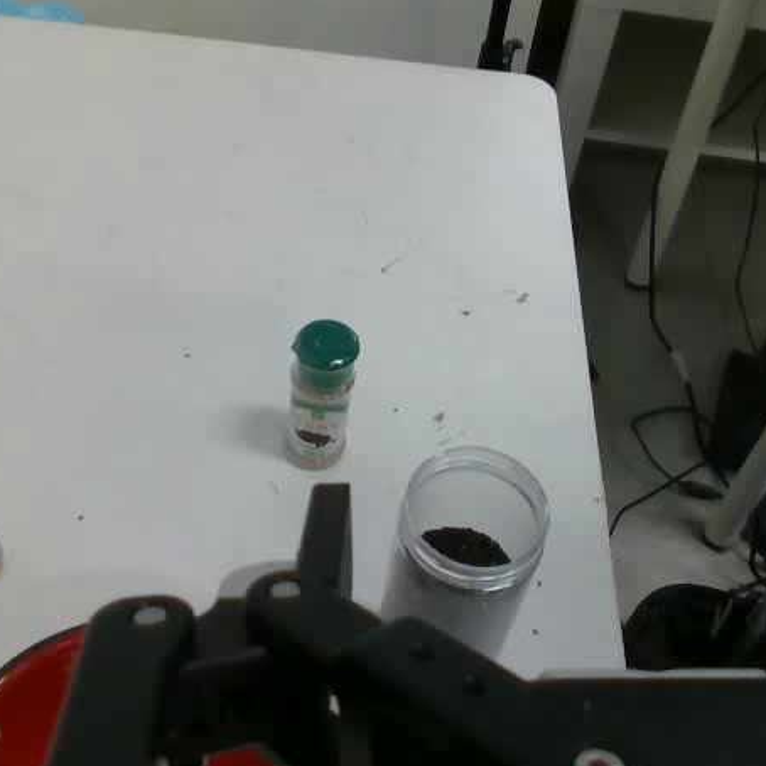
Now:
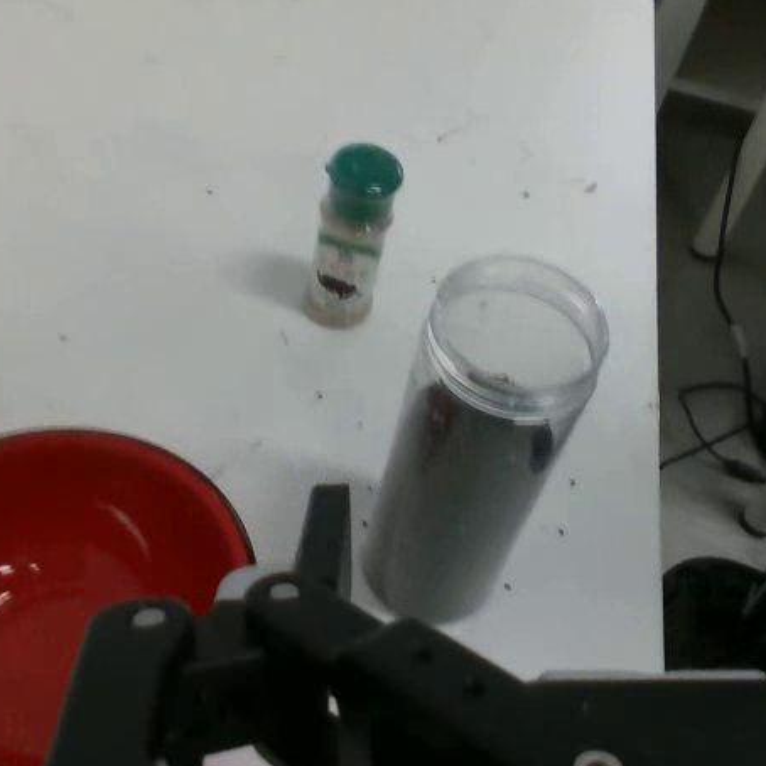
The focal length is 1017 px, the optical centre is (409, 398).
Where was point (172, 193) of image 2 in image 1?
[155, 362]
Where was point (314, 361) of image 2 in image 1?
[302, 503]
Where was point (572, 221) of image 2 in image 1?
[509, 333]
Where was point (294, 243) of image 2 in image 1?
[269, 395]
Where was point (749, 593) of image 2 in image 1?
[715, 615]
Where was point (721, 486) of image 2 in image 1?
[680, 507]
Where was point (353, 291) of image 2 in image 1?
[328, 439]
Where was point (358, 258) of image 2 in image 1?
[329, 415]
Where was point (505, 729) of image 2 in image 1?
on the gripper
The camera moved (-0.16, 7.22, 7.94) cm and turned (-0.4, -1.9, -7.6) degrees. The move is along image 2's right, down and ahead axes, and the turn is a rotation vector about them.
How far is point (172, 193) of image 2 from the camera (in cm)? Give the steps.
Match in image 1: (155, 362)
Lens distortion: small
Corrected for the turn = (155, 362) rotated by (0.4, 1.9, 7.6) degrees = (198, 324)
Disparity in y = 324 - 193 = 131 px
Pixels from centre = 324 - 398 = -74 px
Depth = (focal length * move down - pixels from centre * move ahead) / disparity = (1017 * 7.22 - (-74) * 7.94) / 131 = (7342.74 - (-587.56)) / 131 = 7930.3 / 131 = 60.5 cm
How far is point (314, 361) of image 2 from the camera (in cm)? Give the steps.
Match in image 1: (302, 503)
Lens distortion: small
Corrected for the turn = (302, 503) rotated by (0.4, 1.9, 7.6) degrees = (324, 483)
Disparity in y = 483 - 361 = 122 px
Pixels from centre = 483 - 398 = 85 px
Depth = (focal length * move down - pixels from centre * move ahead) / disparity = (1017 * 7.22 - 85 * 7.94) / 122 = (7342.74 - 674.9) / 122 = 6667.84 / 122 = 54.7 cm
